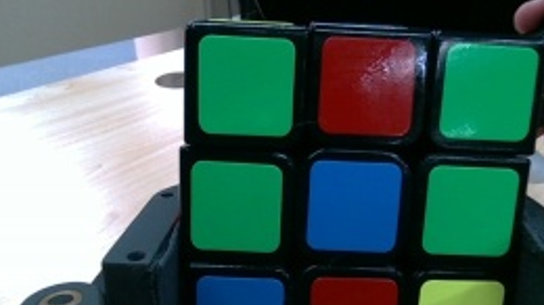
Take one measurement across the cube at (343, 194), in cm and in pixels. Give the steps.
Real span ≈ 5.9 cm
Opposite edges: (181, 189), (522, 201)
Span in the image = √((522 − 181)² + (201 − 189)²) = 341 px
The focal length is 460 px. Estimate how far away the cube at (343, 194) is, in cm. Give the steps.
Distance from the camera = focal length × real span / span in the image = 460 × 5.9 / 341 = 8.0 cm
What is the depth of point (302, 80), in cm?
7.4
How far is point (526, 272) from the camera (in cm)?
7.7
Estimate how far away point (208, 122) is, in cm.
7.6
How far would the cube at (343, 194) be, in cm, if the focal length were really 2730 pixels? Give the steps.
Distance from the camera = focal length × real span / span in the image = 2730 × 5.9 / 341 = 47.2 cm
